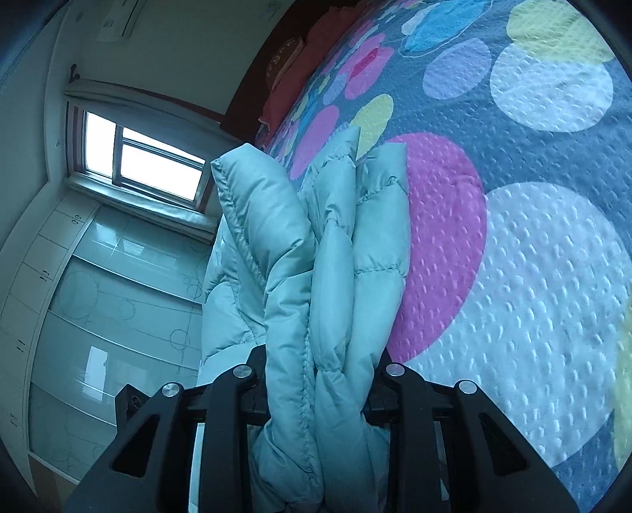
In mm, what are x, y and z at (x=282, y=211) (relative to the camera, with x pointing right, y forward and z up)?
(-18, 111, 25)

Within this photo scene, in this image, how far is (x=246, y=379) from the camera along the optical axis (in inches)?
2.88

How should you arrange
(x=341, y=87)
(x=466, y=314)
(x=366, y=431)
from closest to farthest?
(x=366, y=431), (x=466, y=314), (x=341, y=87)

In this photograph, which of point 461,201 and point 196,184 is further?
point 196,184

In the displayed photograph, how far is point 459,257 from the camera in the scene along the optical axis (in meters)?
0.101

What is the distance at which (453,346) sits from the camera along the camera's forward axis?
0.090m

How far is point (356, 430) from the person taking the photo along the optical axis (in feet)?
0.212

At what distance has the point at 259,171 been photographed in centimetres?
12.4

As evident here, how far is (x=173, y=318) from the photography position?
75.16 inches

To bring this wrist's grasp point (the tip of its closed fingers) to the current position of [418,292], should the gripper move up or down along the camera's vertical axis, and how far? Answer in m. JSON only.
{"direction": "up", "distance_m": 0.022}

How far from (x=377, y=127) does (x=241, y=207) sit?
0.534 feet

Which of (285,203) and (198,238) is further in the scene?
(198,238)

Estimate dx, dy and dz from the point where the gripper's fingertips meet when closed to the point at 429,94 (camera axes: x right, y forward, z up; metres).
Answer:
(0.086, 0.014, 0.173)

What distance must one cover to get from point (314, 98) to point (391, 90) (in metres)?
0.431

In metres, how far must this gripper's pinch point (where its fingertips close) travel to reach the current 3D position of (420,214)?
0.089

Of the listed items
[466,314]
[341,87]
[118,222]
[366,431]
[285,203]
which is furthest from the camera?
[118,222]

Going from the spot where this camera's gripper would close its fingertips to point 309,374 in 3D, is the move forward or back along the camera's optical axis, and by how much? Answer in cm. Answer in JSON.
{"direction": "back", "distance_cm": 5.2}

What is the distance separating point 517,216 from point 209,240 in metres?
2.633

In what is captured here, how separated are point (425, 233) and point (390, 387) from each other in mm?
88

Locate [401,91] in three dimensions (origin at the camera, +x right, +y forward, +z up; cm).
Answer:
(7.9, 18.1, 16.9)

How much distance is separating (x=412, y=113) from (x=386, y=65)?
0.502 feet

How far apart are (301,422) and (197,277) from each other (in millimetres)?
2523

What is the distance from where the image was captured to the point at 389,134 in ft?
0.593

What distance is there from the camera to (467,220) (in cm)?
10.2

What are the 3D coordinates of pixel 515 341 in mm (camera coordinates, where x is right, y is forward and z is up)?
(73, 65, -28)

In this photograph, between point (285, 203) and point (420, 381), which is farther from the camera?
point (285, 203)

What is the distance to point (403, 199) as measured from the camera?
11.5cm
